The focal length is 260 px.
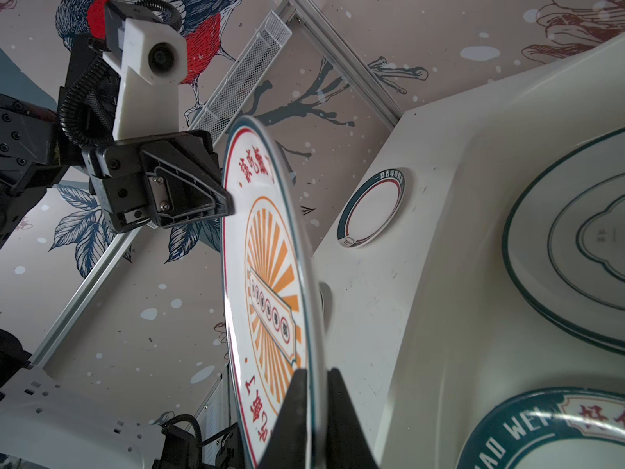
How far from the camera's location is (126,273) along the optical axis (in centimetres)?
60.2

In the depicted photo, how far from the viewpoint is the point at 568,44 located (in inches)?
13.85

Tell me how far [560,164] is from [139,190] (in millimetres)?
383

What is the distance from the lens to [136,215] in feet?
0.724

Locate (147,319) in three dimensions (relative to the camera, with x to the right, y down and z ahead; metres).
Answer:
(-0.392, 0.188, 0.633)

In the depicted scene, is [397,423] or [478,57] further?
[478,57]

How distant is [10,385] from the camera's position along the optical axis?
29.4cm

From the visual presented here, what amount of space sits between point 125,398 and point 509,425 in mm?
793

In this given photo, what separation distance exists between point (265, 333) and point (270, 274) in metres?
0.037

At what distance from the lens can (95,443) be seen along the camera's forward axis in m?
0.316

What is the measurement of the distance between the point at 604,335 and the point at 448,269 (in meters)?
0.102

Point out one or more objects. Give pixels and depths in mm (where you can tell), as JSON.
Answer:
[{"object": "ring-edged plate", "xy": [373, 207]}, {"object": "emblem plate", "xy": [612, 243], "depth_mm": 198}]

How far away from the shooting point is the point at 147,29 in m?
0.168

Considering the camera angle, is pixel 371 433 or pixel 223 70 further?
pixel 223 70

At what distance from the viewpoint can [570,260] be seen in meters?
0.214

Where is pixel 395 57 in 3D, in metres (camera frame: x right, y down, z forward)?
(0.181, -0.361, 0.564)

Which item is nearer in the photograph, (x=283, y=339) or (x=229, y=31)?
(x=283, y=339)

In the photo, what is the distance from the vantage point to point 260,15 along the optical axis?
0.584 metres
